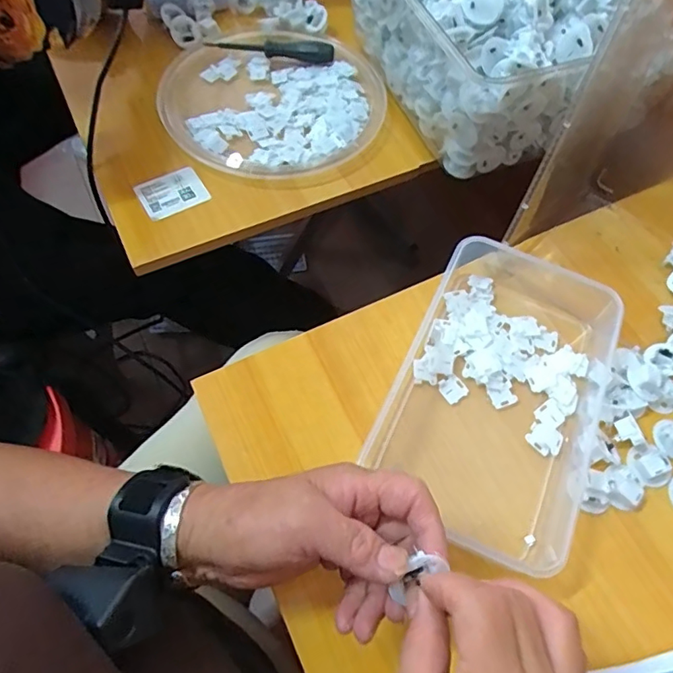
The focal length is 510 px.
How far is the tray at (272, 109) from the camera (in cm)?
56.4
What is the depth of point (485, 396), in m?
0.381
